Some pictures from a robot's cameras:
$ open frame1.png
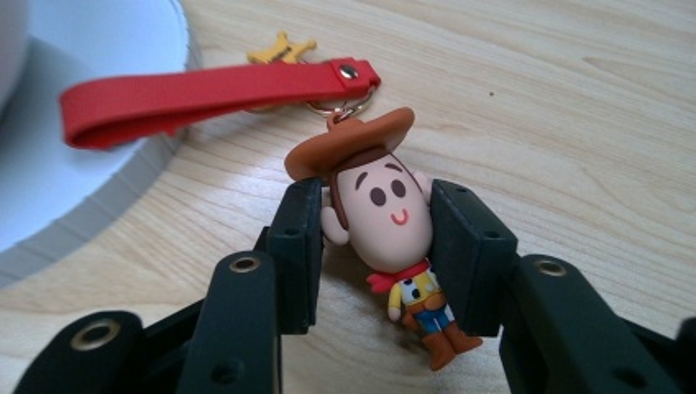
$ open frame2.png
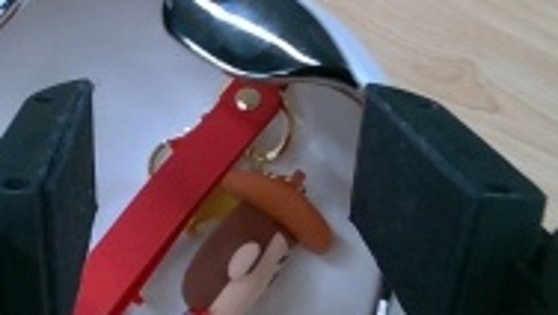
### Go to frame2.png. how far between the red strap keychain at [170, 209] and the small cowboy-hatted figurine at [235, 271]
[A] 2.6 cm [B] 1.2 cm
[A]

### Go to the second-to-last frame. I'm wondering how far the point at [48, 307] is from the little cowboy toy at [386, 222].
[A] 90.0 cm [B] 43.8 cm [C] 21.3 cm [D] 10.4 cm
[D]

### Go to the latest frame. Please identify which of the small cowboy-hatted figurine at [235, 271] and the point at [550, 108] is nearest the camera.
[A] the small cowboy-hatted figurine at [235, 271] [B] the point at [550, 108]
[A]

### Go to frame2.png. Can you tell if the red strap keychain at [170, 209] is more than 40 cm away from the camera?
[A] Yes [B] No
[B]

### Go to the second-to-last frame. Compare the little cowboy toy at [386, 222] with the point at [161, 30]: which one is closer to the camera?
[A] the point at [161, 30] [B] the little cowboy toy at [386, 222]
[B]

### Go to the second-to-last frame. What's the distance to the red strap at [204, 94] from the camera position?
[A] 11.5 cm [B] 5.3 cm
[A]

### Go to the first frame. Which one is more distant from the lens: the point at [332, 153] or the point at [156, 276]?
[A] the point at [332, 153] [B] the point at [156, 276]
[B]

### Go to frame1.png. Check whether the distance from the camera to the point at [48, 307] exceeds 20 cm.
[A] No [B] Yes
[A]

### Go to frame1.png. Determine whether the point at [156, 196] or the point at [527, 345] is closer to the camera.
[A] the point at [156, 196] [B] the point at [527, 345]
[B]

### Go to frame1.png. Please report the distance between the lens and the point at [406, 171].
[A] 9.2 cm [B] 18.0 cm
[A]

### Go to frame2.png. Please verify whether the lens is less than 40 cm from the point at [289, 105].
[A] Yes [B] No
[A]

